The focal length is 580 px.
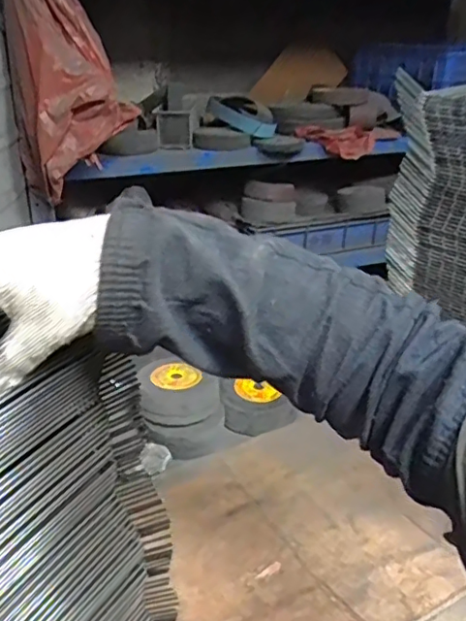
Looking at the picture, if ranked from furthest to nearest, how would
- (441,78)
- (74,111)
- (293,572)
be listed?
(441,78) → (74,111) → (293,572)

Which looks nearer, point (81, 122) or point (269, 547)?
point (269, 547)

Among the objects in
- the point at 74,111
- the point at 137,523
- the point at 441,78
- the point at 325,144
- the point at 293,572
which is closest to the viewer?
the point at 137,523

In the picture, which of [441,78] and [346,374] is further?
[441,78]

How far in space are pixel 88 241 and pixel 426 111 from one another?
56.9 centimetres

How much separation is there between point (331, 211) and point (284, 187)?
21.9cm

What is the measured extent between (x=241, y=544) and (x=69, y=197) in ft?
5.223

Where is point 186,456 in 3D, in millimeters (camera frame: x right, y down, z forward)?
(-75, 234, 928)

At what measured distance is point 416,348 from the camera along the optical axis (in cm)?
38.5

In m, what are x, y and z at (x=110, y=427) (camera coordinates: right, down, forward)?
(-0.108, 0.104, 0.511)

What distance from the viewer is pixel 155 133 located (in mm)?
1885

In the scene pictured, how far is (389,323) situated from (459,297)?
0.479 meters

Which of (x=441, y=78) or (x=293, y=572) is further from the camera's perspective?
(x=441, y=78)

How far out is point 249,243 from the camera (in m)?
0.388

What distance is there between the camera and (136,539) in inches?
21.96

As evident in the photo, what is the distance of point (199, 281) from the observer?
1.228ft

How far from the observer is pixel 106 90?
4.866 ft

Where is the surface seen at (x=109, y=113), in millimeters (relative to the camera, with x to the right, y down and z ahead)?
(-316, -506, 1465)

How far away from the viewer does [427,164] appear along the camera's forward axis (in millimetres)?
796

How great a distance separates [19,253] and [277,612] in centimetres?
54.5

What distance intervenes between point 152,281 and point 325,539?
581 mm

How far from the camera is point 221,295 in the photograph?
0.377 metres

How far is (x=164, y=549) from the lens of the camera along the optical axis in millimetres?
562
